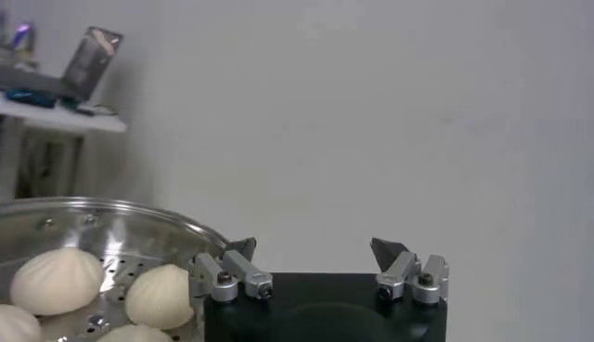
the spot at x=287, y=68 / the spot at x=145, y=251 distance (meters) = 0.417
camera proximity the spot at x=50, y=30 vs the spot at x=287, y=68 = spot at x=287, y=68
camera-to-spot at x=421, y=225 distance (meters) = 0.426
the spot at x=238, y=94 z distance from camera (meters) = 0.708
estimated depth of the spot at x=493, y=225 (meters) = 0.370
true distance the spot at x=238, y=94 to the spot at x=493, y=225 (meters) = 0.563
